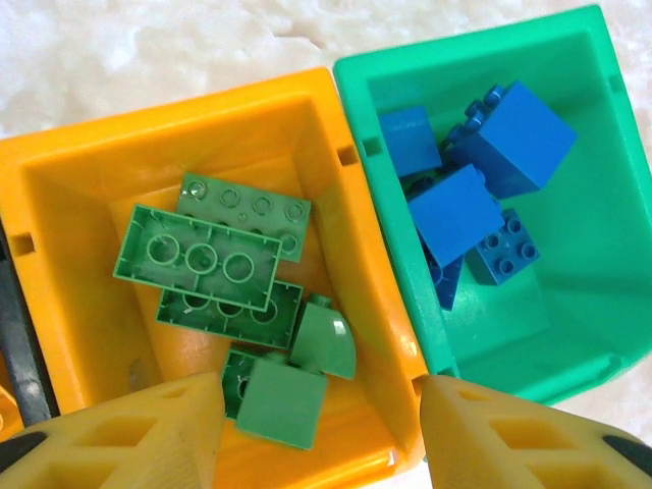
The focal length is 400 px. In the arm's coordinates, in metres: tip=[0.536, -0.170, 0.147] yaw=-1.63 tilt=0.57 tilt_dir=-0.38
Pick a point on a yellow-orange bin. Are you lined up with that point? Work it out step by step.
Yellow-orange bin: at (72, 255)
Going straight down, the gripper lands at: (280, 337)
Gap right in the picture: about -0.079 m
Gap up in the picture: about 0.036 m
Picture right, in the arm's axes = (cos(yaw), sin(yaw)) = (cos(-1.63), sin(-1.63)) = (-0.059, -0.998)
Picture up, in the arm's axes = (-sin(yaw), cos(yaw)) = (0.998, -0.059)
Move = gap right * picture right + gap up * picture up = -0.079 * (-0.059, -0.998) + 0.036 * (0.998, -0.059) = (0.041, 0.077) m
Goal = tip + move = (0.536, -0.170) + (0.041, 0.077) = (0.577, -0.093) m
Length of the move = sqrt(0.041^2 + 0.077^2) = 0.087 m
Lined up (within 0.02 m)? 0.087 >= 0.02, so no
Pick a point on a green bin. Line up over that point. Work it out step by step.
Green bin: at (591, 265)
Going straight down, the gripper lands at: (280, 337)
Gap right in the picture: about 0.153 m
Gap up in the picture: about 0.035 m
Picture right, in the arm's axes = (cos(yaw), sin(yaw)) = (cos(-1.63), sin(-1.63)) = (-0.059, -0.998)
Picture up, in the arm's axes = (-sin(yaw), cos(yaw)) = (0.998, -0.059)
Move = gap right * picture right + gap up * picture up = 0.153 * (-0.059, -0.998) + 0.035 * (0.998, -0.059) = (0.026, -0.155) m
Goal = tip + move = (0.536, -0.170) + (0.026, -0.155) = (0.562, -0.325) m
Length of the move = sqrt(0.026^2 + (-0.155)^2) = 0.157 m
Already lined up (within 0.02 m)? 0.157 >= 0.02, so no
